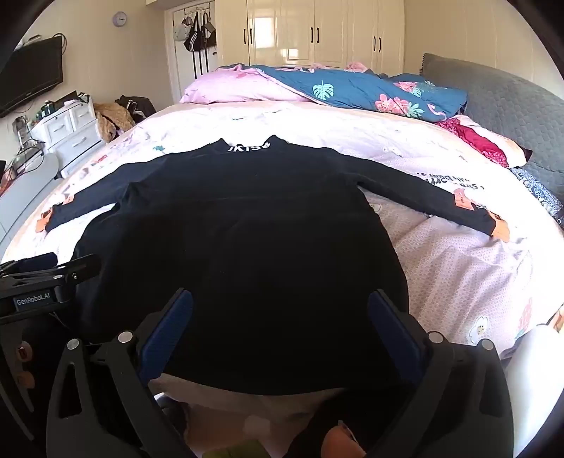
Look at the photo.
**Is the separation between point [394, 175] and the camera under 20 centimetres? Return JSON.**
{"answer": false}

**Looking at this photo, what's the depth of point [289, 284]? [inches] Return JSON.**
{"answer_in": 7.6}

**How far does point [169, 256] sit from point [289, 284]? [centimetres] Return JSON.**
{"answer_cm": 13.6}

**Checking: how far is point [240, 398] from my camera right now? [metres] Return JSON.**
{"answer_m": 0.147}

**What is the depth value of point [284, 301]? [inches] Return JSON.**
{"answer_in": 7.1}

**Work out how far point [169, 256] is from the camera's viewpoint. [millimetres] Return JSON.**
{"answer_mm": 218}

